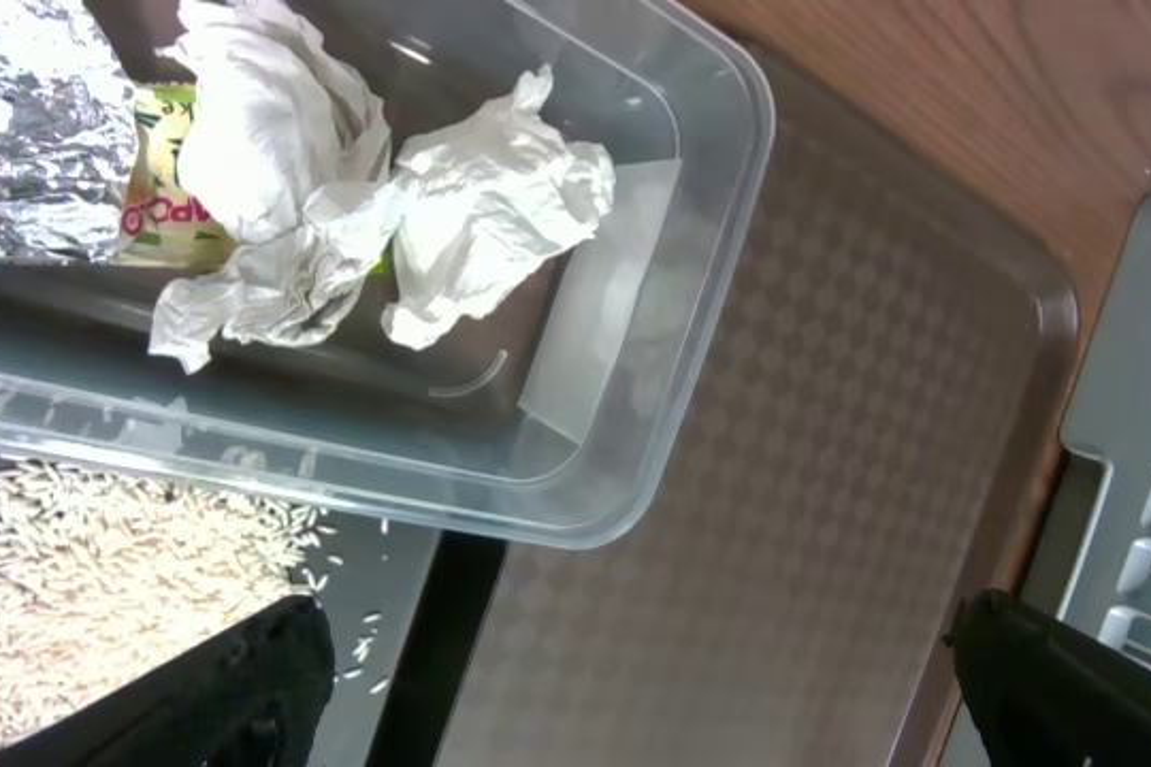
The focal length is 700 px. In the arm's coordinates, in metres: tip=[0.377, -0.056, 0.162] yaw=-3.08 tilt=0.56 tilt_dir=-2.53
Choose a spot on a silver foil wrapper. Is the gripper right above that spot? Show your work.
Silver foil wrapper: pixel (43, 135)
Going straight down, the gripper lands at: (460, 460)
Offset right in the picture ~ -0.087 m
Offset up in the picture ~ 0.081 m
Picture right, in the arm's axes = (cos(yaw), sin(yaw)) = (cos(-3.08), sin(-3.08)) = (-0.998, -0.062)
Picture up, in the arm's axes = (-sin(yaw), cos(yaw)) = (0.062, -0.998)
Move = offset right * picture right + offset up * picture up = -0.087 * (-0.998, -0.062) + 0.081 * (0.062, -0.998) = (0.092, -0.075) m
Goal = tip + move = (0.377, -0.056) + (0.092, -0.075) = (0.469, -0.131) m
Length of the move = sqrt(0.092**2 + (-0.075)**2) = 0.119 m
Lined up (within 0.02 m)? 0.119 >= 0.02, so no
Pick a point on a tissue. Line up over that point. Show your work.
Tissue: pixel (508, 190)
Going straight down, the gripper lands at: (460, 460)
Offset right in the picture ~ 0.019 m
Offset up in the picture ~ 0.069 m
Picture right, in the arm's axes = (cos(yaw), sin(yaw)) = (cos(-3.08), sin(-3.08)) = (-0.998, -0.062)
Picture up, in the arm's axes = (-sin(yaw), cos(yaw)) = (0.062, -0.998)
Move = offset right * picture right + offset up * picture up = 0.019 * (-0.998, -0.062) + 0.069 * (0.062, -0.998) = (-0.015, -0.070) m
Goal = tip + move = (0.377, -0.056) + (-0.015, -0.070) = (0.362, -0.126) m
Length of the move = sqrt((-0.015)**2 + (-0.070)**2) = 0.072 m
Lined up already (within 0.02 m)? 0.072 >= 0.02, so no
